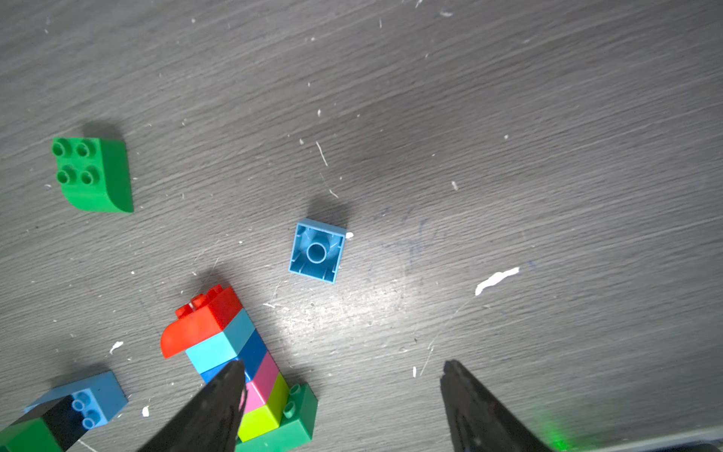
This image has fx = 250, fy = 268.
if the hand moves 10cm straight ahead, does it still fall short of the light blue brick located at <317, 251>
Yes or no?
no
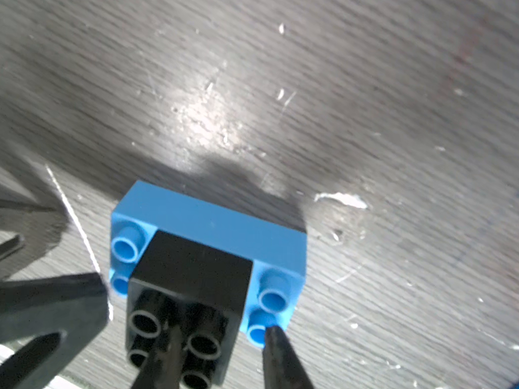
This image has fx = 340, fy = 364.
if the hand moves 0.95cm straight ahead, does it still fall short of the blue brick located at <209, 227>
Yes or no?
yes
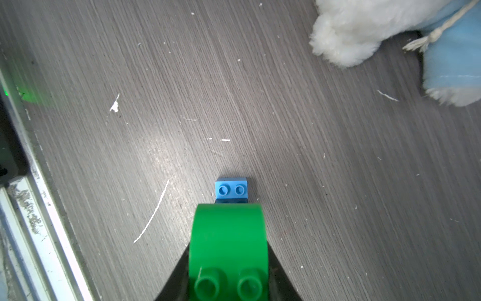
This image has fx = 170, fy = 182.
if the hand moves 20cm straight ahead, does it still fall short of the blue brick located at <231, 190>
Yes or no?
no
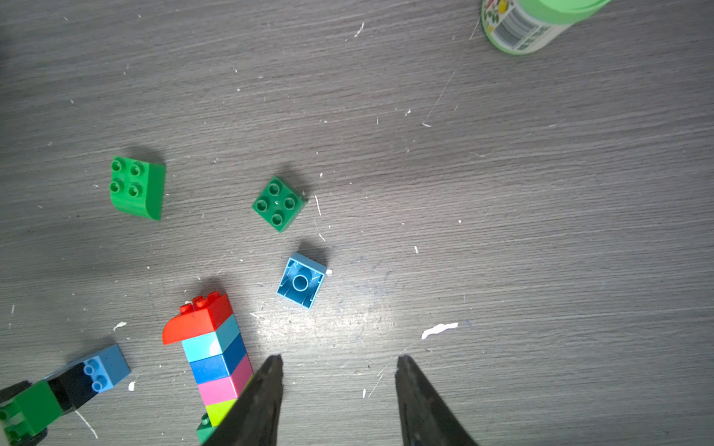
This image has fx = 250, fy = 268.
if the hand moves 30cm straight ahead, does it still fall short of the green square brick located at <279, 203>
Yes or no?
no
